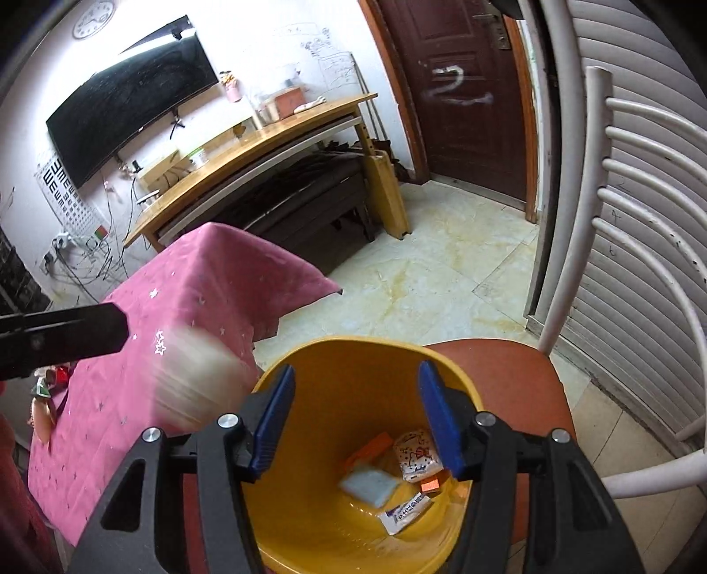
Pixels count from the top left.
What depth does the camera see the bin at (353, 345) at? About 9.9 in.
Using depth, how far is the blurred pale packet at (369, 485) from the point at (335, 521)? About 2.9 in.
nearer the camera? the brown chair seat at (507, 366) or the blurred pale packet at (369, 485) The blurred pale packet.
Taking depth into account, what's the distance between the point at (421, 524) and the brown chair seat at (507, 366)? About 10.9 in.
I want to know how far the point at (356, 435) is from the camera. About 13.7 in.
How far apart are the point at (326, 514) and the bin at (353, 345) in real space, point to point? About 10.3 in.
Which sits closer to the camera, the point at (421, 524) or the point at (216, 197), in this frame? The point at (421, 524).
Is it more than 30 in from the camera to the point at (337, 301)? Yes.
